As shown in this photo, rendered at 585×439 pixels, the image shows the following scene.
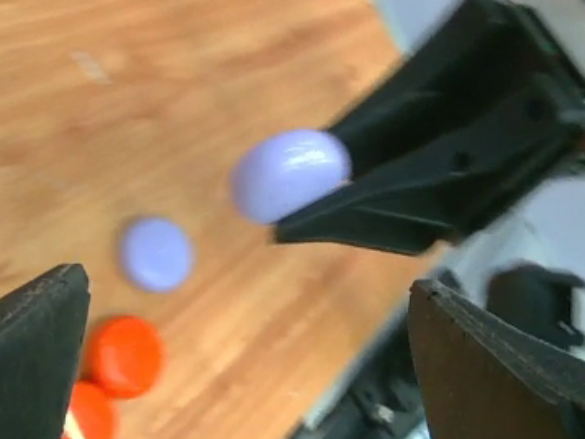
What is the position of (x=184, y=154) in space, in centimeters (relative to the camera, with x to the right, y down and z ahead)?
(-8.0, -4.7, 46.5)

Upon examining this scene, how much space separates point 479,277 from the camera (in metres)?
0.708

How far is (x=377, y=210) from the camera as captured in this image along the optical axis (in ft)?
0.892

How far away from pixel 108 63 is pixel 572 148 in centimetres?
31.0

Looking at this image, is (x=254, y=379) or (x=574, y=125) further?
(x=254, y=379)

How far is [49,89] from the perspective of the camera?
40.0 cm

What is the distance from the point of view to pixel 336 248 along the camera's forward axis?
555 millimetres

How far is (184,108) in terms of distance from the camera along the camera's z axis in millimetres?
475

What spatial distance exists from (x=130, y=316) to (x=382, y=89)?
207 millimetres

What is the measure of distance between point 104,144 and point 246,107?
14.3cm

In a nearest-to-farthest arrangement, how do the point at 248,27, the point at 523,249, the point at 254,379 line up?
the point at 254,379 → the point at 248,27 → the point at 523,249

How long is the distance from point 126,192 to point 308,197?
0.199 m

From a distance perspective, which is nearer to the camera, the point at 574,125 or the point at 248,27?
the point at 574,125

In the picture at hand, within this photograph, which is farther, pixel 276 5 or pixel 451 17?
pixel 276 5

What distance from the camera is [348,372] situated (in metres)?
0.526

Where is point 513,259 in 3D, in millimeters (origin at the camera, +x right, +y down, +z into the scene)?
(258, 47, 771)

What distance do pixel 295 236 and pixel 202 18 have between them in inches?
11.97

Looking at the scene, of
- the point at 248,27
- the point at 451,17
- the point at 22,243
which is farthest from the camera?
the point at 248,27

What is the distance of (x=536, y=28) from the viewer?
25.6 cm

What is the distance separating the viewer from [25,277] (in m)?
0.359

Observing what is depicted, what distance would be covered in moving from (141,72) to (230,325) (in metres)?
0.192

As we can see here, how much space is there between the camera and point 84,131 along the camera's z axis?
0.410m

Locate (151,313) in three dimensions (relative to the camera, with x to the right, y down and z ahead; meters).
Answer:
(-0.092, 0.061, 0.412)
